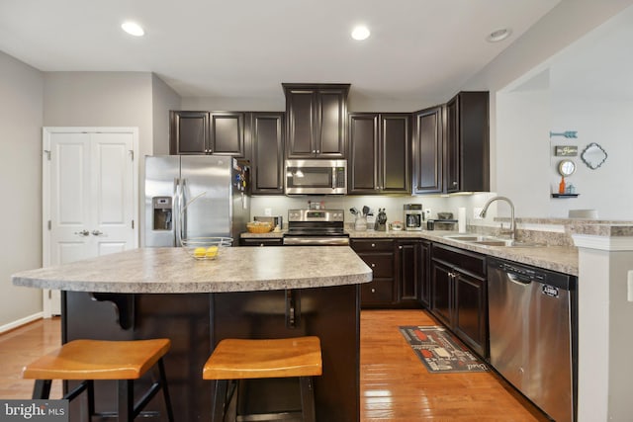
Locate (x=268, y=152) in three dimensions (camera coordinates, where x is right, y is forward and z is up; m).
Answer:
(-0.64, 3.69, 0.78)

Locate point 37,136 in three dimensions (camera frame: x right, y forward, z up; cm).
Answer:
(-318, 312, 85)

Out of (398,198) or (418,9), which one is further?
(398,198)

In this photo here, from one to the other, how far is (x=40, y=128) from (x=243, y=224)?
2538 millimetres

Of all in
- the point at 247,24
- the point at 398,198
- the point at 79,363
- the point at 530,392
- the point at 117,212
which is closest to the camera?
the point at 79,363

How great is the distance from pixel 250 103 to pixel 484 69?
2.98 m

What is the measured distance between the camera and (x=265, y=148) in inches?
145

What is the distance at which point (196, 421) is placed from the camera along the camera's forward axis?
1.33m

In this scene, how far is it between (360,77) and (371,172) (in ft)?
3.87

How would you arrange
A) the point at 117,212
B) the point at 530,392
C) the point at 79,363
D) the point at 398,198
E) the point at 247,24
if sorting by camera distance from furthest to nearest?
the point at 398,198 > the point at 117,212 > the point at 247,24 > the point at 530,392 > the point at 79,363

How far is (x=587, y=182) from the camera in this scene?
12.6 feet

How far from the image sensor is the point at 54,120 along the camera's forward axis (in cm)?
319

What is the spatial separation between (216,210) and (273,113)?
1.54 metres

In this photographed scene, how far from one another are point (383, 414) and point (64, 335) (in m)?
1.79

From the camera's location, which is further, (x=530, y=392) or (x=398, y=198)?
(x=398, y=198)

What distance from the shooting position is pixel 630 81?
324 cm

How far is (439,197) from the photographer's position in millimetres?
4016

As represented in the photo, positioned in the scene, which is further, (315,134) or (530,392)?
(315,134)

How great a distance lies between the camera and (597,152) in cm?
382

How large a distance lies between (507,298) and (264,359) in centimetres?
171

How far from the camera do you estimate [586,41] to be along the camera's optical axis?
6.46ft

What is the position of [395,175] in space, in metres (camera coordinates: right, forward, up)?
(1.06, 3.71, 0.48)

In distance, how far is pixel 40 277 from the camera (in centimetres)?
108
